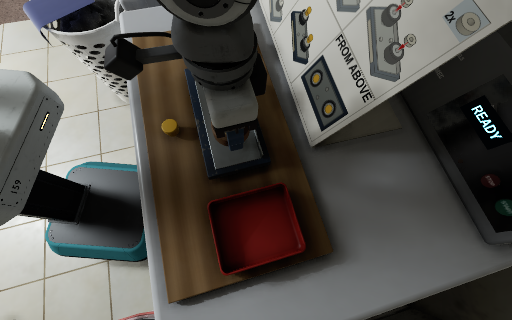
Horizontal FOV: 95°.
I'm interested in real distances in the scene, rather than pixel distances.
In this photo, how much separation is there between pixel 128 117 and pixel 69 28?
55.9 cm

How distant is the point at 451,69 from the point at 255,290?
20.25 inches

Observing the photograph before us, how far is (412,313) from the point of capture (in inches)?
42.65

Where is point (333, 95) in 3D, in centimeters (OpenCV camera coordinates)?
(13.1, -10.9, 39.8)

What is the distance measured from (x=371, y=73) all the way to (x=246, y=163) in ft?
0.77

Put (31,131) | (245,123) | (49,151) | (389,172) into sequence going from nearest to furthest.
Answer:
1. (245,123)
2. (389,172)
3. (31,131)
4. (49,151)

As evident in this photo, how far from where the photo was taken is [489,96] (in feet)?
1.28

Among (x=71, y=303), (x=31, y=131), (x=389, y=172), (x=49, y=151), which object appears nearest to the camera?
(x=389, y=172)

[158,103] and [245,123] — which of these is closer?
[245,123]

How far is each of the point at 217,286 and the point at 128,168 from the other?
975 mm

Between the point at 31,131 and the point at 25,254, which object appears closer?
the point at 31,131

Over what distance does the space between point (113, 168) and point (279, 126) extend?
100.5 centimetres

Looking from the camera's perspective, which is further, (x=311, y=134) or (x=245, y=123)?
(x=311, y=134)

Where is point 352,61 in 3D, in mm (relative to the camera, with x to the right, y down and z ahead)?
(151, -154, 368)

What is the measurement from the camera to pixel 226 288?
36.1cm

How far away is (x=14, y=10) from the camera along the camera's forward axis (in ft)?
5.88

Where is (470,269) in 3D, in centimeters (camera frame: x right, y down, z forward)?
(35.0, 17.8, 38.3)

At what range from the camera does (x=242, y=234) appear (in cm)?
37.1

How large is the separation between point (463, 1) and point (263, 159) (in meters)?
0.31

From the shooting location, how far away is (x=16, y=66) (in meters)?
1.62

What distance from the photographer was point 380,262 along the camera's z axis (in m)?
0.38

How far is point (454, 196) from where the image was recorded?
16.71 inches

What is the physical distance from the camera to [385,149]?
0.45 metres
